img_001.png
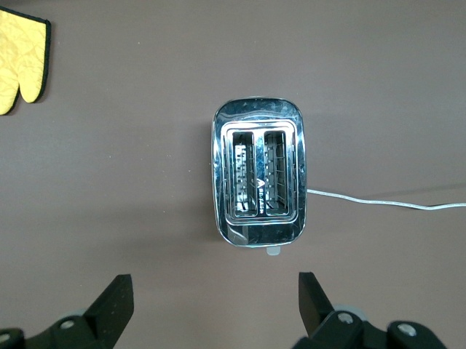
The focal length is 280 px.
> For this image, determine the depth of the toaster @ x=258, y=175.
47.2 cm
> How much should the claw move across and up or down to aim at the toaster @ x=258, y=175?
5.3 cm right, 2.4 cm up
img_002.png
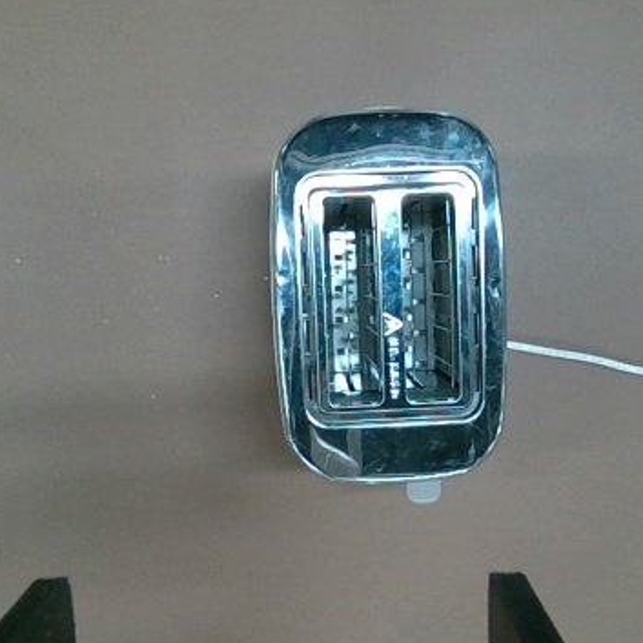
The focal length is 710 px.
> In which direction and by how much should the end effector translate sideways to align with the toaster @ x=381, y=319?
4.9 cm right
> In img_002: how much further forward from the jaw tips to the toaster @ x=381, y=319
31.8 cm
